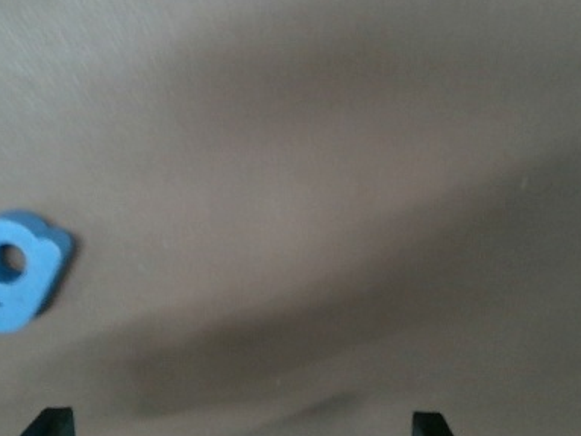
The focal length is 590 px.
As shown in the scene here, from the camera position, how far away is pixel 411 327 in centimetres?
17.0

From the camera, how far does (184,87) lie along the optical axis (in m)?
0.150

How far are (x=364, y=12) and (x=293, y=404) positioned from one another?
11.3 centimetres

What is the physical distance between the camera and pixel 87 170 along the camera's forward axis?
15.6 centimetres

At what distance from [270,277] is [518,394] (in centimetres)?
8.3

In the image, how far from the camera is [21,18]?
0.145 m

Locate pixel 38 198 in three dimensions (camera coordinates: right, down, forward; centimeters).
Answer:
(-6.8, -0.5, 15.8)

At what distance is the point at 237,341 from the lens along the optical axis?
17.1 cm

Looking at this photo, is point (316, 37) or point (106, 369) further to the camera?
point (106, 369)

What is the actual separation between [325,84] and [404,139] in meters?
0.025

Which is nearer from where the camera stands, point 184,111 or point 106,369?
point 184,111

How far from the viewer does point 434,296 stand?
0.550 feet

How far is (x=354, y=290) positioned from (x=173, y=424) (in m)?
0.069

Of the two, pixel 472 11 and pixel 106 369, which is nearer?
pixel 472 11

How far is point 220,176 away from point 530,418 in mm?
119

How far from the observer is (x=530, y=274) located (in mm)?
166

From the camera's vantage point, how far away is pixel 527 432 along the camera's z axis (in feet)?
0.593

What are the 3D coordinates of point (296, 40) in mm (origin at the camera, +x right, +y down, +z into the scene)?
(1, -45, 147)

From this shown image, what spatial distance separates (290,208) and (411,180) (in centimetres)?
3.3

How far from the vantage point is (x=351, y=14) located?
14.5 cm

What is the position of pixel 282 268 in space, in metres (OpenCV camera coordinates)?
(-0.002, 0.014, 0.164)
